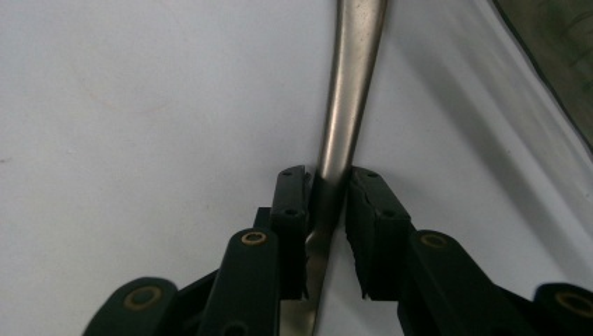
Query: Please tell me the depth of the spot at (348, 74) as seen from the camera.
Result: 9.8 centimeters
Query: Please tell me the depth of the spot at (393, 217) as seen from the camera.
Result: 6.8 centimeters
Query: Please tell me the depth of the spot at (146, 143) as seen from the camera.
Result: 10.3 centimeters
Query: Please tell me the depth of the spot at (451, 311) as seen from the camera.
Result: 4.8 centimeters
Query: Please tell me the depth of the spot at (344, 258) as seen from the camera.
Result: 9.7 centimeters
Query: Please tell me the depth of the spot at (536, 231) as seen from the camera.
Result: 11.1 centimeters
